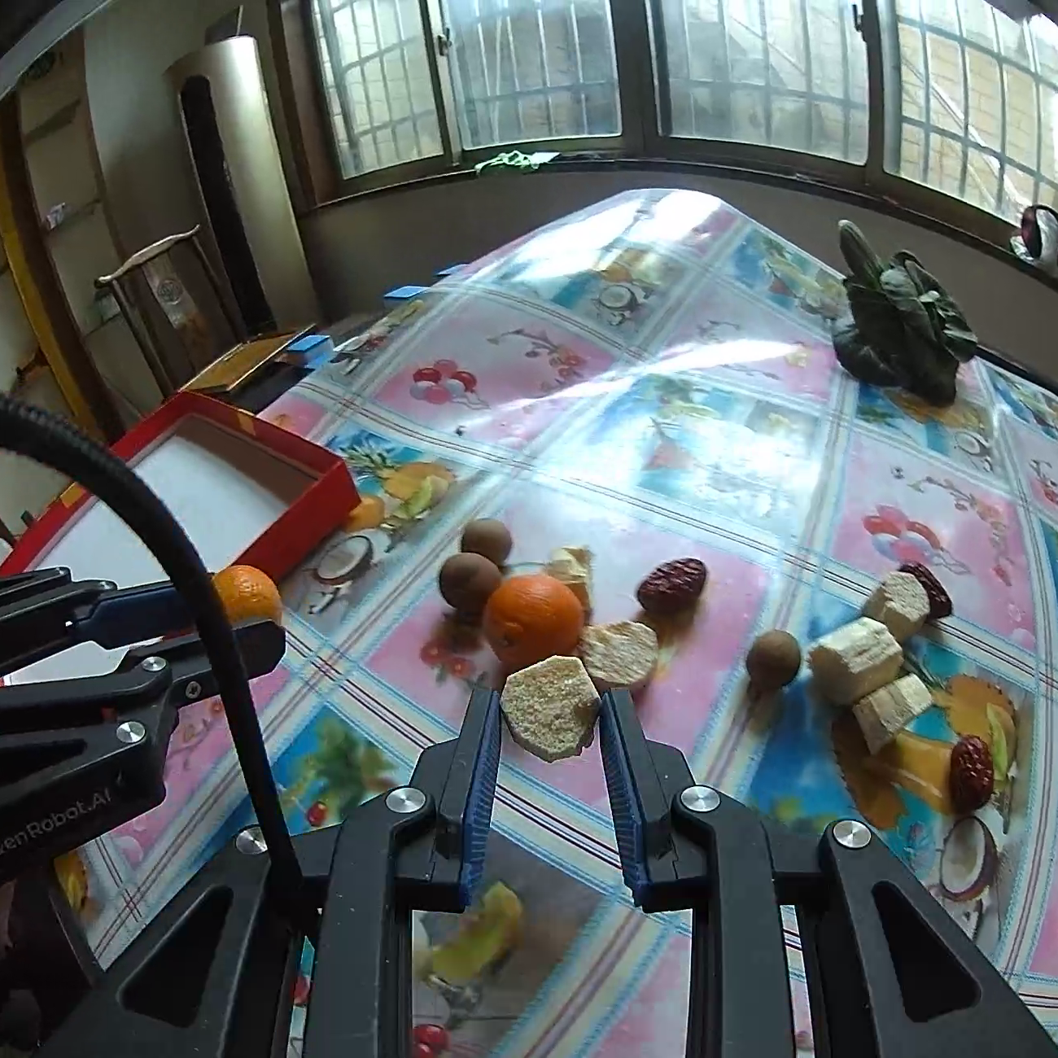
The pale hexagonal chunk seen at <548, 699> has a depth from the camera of 4.7 in.
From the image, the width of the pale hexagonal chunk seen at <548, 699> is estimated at 0.9 in.
